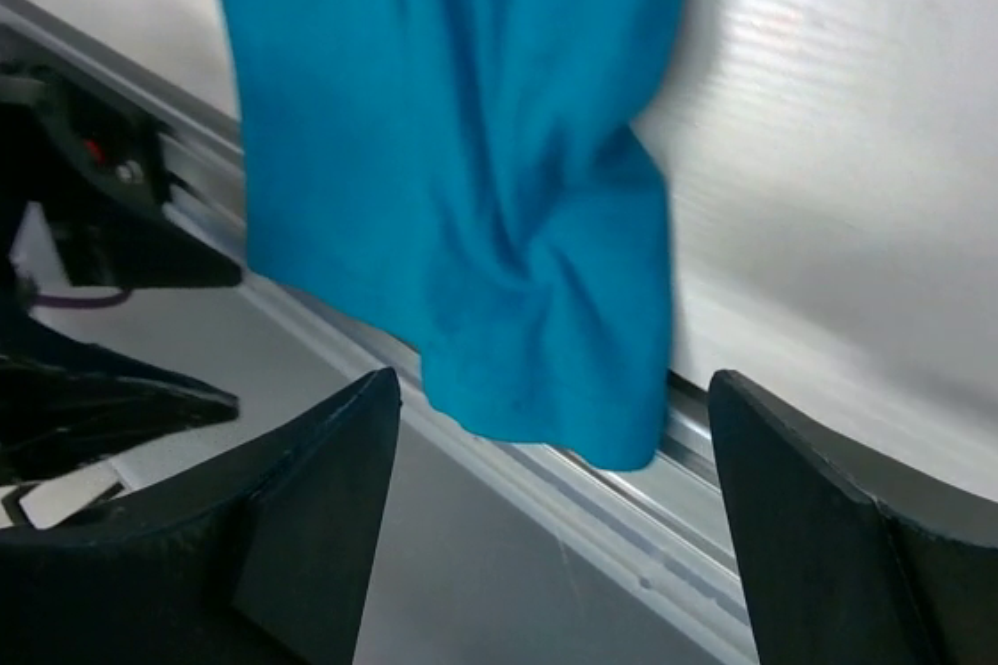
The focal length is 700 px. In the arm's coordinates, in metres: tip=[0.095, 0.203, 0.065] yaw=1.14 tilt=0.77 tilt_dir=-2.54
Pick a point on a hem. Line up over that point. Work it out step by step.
Hem: at (555, 400)
Spot straight below the gripper: (696, 279)
Gap right in the picture ≈ -0.038 m
Gap up in the picture ≈ -0.052 m
Picture right, in the arm's axes = (cos(yaw), sin(yaw)) = (cos(1.14), sin(1.14)) = (0.418, 0.909)
Picture up, in the arm's axes = (-sin(yaw), cos(yaw)) = (-0.909, 0.418)
Move = gap right · picture right + gap up · picture up = -0.038 · (0.418, 0.909) + (-0.052) · (-0.909, 0.418) = (0.031, -0.056) m
New position = tip + move = (0.095, 0.203) + (0.031, -0.056) = (0.126, 0.147) m
Length of the move = √(0.031² + (-0.056)²) = 0.064 m
Lined up before moving (within 0.02 m)? 0.064 ≥ 0.02, so no
